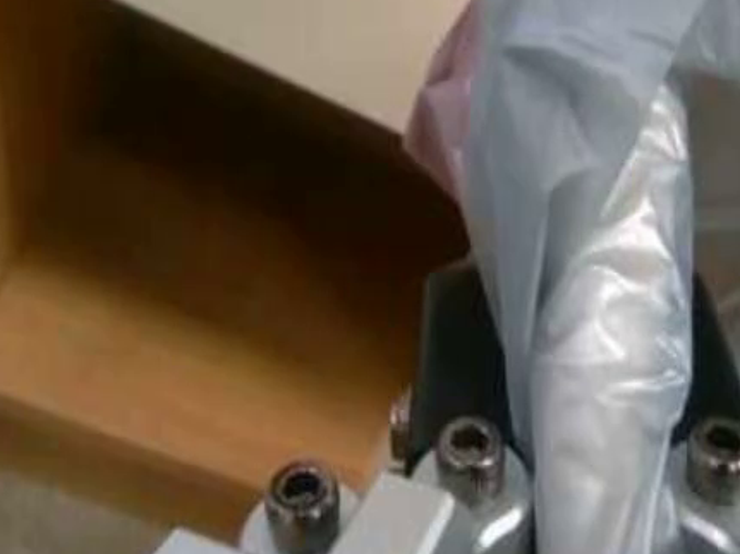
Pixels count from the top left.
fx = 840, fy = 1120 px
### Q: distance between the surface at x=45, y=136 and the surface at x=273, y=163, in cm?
19.6 centimetres.

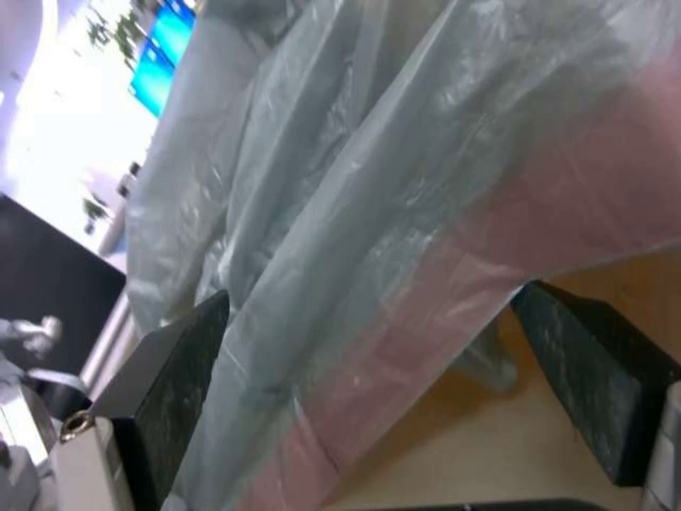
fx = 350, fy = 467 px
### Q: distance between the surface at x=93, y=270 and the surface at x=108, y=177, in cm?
102.5 centimetres.

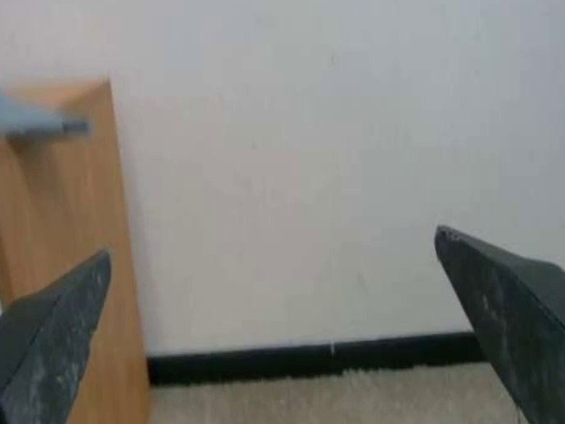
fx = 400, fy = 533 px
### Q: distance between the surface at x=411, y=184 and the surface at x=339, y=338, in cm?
27.1 centimetres.

